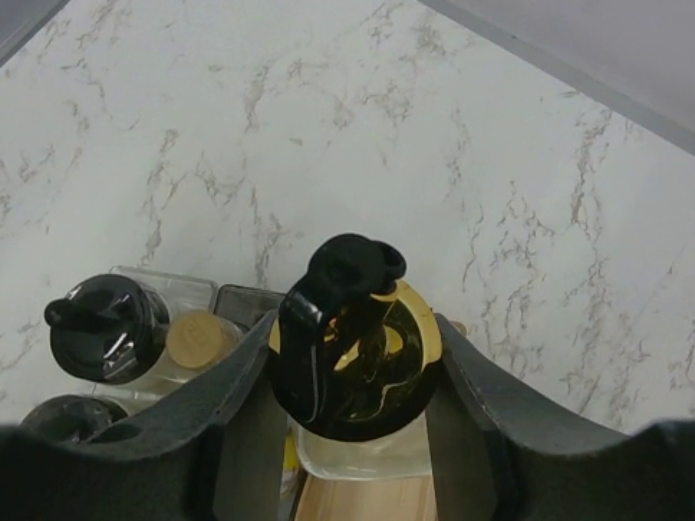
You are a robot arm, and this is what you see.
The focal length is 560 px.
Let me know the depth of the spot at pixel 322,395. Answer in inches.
It's roughly 5.2in from the lens.
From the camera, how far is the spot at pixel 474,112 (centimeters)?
Roughly 45.4cm.
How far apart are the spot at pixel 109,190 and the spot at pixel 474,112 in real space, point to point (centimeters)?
Around 31.3cm.
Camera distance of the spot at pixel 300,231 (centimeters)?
Maybe 44.5cm.
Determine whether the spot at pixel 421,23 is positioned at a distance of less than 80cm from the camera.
yes
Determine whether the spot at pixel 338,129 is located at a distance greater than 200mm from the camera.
yes
